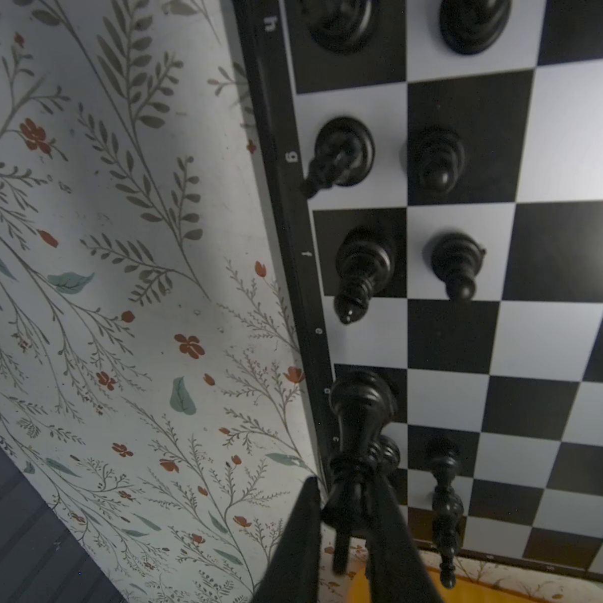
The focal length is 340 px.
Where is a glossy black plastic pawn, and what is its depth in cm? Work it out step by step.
Pixel: (472, 19)
Opposite edges: (439, 27), (504, 27)
Size in pixels = 504 - 439 = 65 px
Actual size ~ 1.5 cm
Distance = focal length * actual size / size in pixels = 340 * 1.5 / 65 = 7.8 cm
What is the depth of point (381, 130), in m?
0.098
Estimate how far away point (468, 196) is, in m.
0.102
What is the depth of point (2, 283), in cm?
19.3
